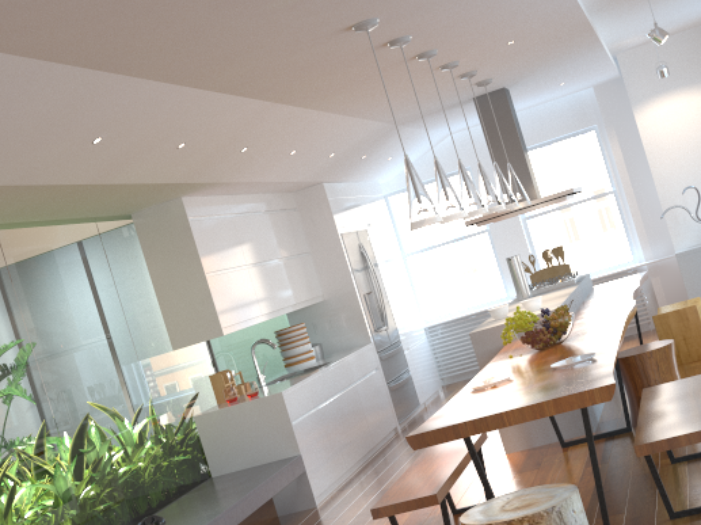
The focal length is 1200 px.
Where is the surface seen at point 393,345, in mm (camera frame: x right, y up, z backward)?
(396, -760, -11022)

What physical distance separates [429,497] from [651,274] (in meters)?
7.49

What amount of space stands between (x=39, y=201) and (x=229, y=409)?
2.43 m

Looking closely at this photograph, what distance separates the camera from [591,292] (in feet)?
32.9

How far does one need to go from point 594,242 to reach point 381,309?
9.41 feet

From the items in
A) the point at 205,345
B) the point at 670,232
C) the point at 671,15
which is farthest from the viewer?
the point at 670,232

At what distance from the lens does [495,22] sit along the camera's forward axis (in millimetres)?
6758

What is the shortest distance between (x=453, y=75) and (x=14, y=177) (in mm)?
3790

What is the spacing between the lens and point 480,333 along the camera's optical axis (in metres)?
7.88

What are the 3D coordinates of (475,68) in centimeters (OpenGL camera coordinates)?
(85, 132, -832)

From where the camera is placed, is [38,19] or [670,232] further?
[670,232]

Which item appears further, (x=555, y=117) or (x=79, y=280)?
(x=555, y=117)

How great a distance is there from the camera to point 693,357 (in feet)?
30.8

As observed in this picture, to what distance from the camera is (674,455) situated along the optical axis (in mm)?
6437

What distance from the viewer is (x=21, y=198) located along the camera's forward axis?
234 inches

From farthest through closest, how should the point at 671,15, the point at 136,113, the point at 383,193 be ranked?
the point at 383,193, the point at 671,15, the point at 136,113

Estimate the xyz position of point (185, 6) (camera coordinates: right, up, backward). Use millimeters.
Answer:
(-600, 926, -4371)

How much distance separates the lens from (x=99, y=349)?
7.27m

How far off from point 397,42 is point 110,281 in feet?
8.43

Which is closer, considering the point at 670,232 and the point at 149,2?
the point at 149,2

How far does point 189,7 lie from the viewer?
14.5 ft

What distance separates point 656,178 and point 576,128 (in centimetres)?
110

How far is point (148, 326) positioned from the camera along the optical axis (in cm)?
799
